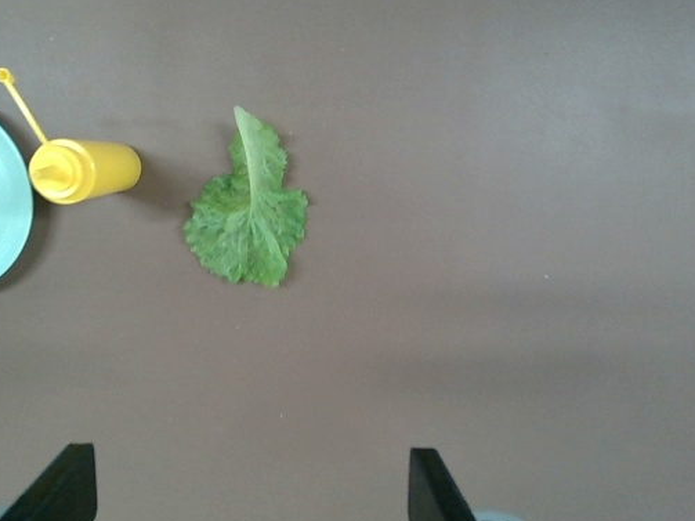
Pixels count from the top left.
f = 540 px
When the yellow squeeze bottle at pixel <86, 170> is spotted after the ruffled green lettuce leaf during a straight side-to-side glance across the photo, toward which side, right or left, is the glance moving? left
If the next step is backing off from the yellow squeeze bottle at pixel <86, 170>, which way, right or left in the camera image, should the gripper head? right
